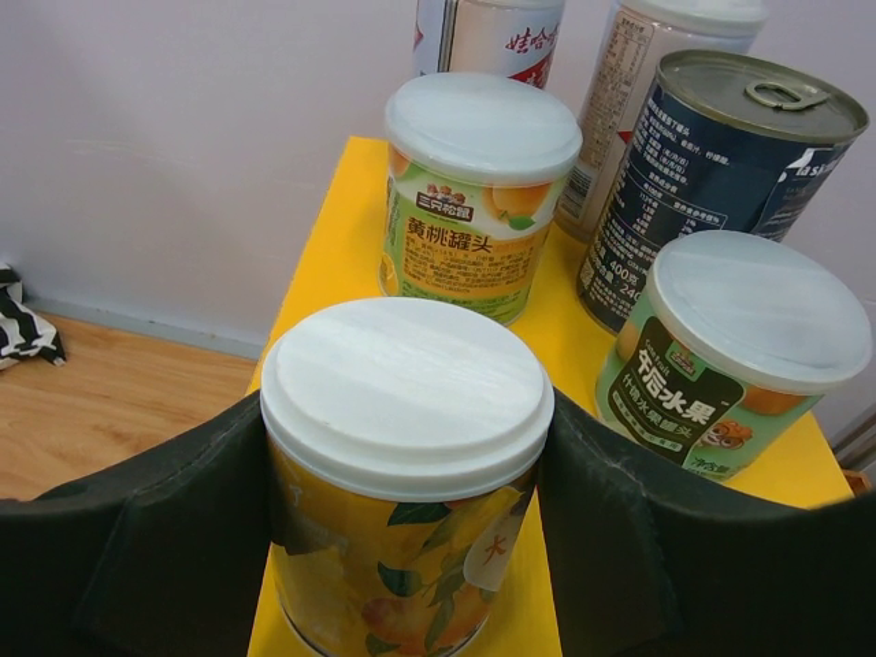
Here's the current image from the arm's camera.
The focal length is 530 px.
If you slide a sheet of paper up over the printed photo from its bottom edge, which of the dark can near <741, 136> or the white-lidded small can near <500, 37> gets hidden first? The dark can
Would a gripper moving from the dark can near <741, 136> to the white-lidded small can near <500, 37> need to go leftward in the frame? Yes
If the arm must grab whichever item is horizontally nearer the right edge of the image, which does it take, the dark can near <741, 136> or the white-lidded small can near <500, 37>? The dark can
